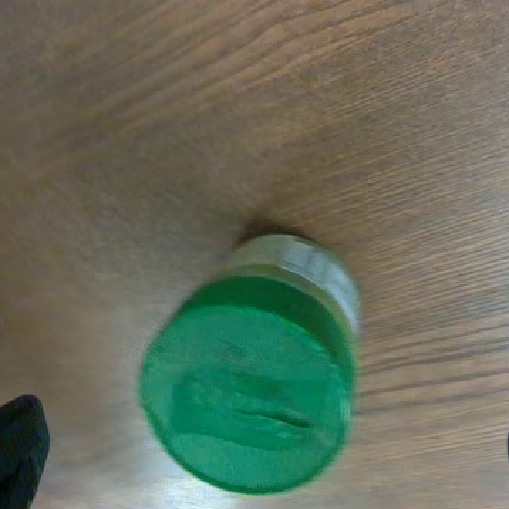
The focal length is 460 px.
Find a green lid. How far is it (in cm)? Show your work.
Position in the image: (246, 368)
Endpoints: (141, 384), (351, 384)
Apparent size = 351 - 141 = 210 px
Actual size ~ 6.2 cm
Depth = focal length * actual size / apparent size = 460 * 6.2 / 210 = 13.6 cm
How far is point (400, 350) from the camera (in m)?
0.210
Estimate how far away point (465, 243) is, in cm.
19.1
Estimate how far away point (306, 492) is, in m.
0.243
